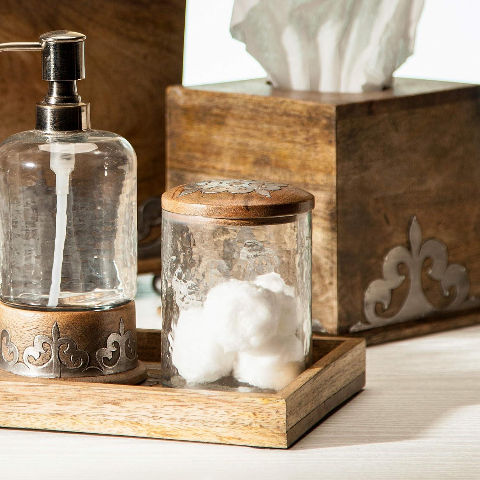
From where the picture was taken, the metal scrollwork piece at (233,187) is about 0.816 meters away.
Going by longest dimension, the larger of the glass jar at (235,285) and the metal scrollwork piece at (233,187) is the glass jar.
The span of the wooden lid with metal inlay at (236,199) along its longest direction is 0.090 meters.
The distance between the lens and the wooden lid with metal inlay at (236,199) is 0.789 meters.
